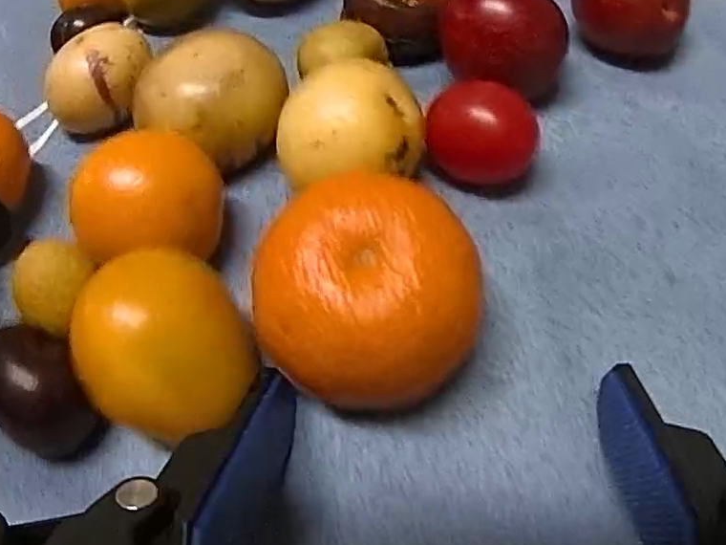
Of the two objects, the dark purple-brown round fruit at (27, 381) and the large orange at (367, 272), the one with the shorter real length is the dark purple-brown round fruit.
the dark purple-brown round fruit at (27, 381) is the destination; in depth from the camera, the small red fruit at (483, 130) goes closer
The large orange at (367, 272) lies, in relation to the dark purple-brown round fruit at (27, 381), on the right side of it in the image.
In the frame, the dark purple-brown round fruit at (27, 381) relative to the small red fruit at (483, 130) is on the left.
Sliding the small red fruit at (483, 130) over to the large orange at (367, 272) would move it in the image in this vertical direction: down.
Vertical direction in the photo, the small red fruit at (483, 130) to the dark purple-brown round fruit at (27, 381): down.
